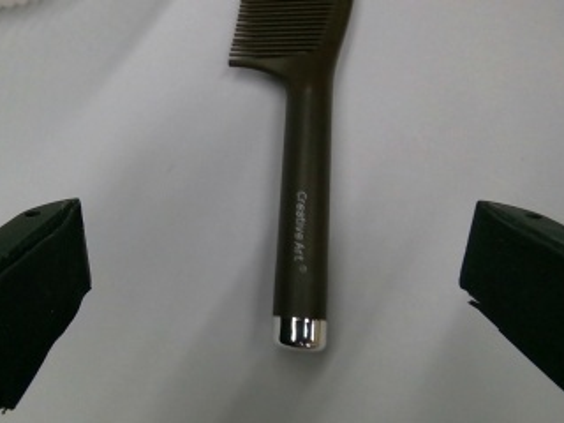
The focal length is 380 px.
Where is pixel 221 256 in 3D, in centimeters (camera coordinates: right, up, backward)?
(-2.5, -1.8, -15.2)

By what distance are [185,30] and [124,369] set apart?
149 millimetres

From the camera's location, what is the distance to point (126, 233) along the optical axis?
15.3cm

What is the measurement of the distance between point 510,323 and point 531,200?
0.099 m

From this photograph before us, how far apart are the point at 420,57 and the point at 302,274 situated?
0.112 metres

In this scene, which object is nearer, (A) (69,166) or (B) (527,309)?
(B) (527,309)

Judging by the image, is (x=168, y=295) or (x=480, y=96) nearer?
(x=168, y=295)

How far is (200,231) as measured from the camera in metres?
0.154

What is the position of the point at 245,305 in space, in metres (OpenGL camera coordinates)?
(-0.014, -0.037, -0.148)

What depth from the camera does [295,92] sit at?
0.506 ft

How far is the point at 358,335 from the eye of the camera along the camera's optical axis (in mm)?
147

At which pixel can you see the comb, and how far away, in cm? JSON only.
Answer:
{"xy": [305, 203], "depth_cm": 14.2}

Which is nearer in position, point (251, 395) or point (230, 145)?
point (251, 395)

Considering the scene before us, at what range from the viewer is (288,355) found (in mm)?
144

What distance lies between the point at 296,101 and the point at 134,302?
10.2 cm

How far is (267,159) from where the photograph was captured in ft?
0.529

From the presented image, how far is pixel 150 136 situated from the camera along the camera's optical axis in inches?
6.39

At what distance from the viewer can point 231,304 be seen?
0.485 feet
